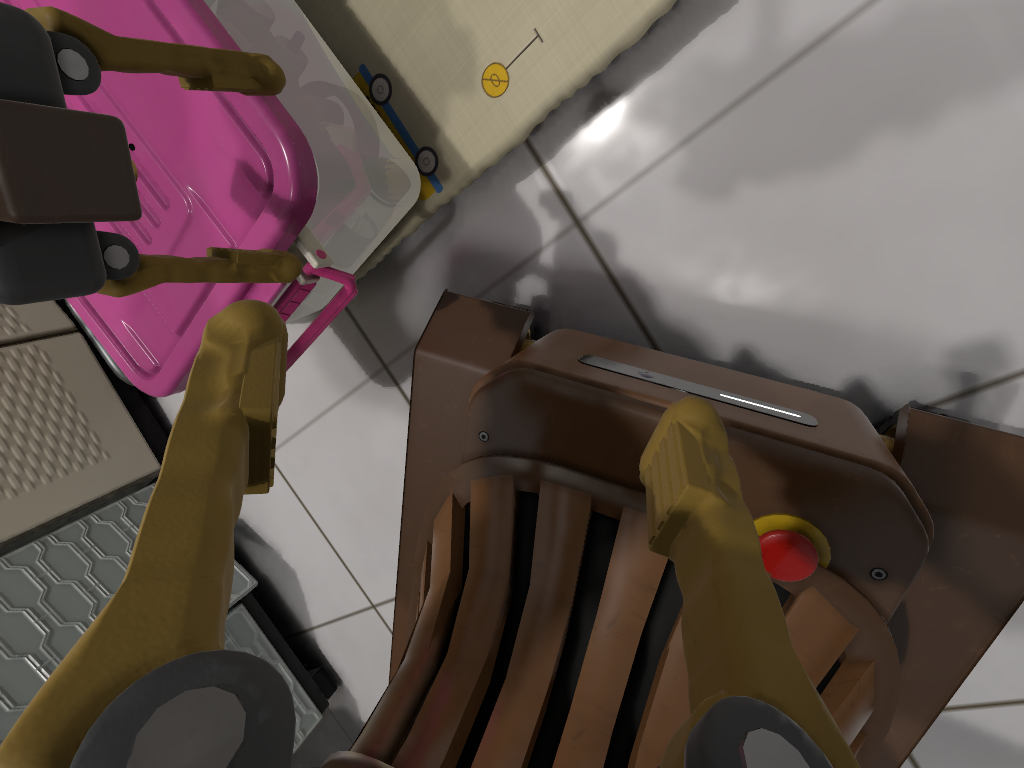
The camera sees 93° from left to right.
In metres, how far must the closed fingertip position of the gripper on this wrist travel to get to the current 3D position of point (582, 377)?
0.197

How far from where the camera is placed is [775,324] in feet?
1.420

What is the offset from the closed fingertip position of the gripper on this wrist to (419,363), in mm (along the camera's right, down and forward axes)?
(-75, -21, 304)

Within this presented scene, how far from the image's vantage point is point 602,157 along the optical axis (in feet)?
1.457

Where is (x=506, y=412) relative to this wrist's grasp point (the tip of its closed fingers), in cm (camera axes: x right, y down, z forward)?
(0.4, 1.7, 20.4)

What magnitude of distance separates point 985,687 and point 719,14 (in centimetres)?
64.5

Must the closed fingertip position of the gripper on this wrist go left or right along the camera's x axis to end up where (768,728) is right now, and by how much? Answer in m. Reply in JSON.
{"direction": "right", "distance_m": 0.041}

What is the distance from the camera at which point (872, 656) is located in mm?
285

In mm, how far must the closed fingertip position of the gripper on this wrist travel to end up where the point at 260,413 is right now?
60

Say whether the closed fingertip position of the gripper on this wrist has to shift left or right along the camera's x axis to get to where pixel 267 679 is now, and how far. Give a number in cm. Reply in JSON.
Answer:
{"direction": "left", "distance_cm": 1.8}

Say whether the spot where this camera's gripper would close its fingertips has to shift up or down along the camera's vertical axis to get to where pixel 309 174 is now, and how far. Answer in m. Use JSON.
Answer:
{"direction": "up", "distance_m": 0.125}

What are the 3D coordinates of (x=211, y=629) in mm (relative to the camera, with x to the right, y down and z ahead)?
(-36, 29, 58)

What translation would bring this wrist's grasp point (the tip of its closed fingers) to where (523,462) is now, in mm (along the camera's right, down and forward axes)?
(16, 51, 203)

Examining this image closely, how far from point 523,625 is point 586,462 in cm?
10.9

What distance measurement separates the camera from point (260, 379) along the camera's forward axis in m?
0.097

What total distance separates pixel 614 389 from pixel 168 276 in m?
0.245

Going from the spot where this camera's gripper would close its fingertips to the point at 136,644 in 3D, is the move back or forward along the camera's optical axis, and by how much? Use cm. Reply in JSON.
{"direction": "back", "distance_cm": 8.2}

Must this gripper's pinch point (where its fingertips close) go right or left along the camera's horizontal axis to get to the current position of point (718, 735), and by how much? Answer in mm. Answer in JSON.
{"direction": "right", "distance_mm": 33}

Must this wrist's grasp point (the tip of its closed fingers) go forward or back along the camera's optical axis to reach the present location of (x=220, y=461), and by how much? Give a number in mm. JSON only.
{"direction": "back", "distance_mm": 56}

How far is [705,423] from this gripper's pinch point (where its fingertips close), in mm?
60
